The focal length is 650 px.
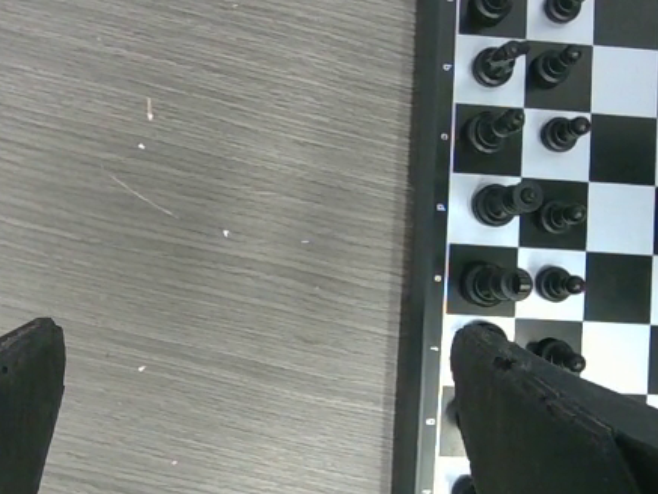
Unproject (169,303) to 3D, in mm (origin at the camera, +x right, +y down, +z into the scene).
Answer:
(-73, 26, 292)

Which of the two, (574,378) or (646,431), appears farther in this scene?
(574,378)

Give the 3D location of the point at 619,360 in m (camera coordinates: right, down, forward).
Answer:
(0.130, 0.051, 0.304)

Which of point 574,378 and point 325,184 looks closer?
point 574,378

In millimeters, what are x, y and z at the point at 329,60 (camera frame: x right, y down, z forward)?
(-1, -87, 307)

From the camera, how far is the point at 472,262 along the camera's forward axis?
296mm

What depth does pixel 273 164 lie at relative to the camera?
30.1 cm

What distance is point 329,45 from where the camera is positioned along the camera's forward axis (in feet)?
1.01

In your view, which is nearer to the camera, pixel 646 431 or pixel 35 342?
pixel 646 431

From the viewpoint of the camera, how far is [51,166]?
28.6 cm

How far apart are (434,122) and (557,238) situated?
0.250 ft

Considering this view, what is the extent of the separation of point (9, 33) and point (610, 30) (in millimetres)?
275

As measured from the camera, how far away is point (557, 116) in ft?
1.00

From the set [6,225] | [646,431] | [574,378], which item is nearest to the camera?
[646,431]

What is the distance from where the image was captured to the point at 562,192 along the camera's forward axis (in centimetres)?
30.4

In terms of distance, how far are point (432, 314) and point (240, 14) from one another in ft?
0.54

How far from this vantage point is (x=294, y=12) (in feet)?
1.00

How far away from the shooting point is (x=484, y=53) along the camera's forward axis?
295 millimetres

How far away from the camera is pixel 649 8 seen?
0.31 m

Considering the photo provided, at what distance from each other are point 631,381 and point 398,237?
0.402 ft

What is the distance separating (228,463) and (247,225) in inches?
4.30

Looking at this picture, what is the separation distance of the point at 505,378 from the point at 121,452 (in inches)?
8.73

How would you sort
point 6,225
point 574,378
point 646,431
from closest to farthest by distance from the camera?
point 646,431 → point 574,378 → point 6,225
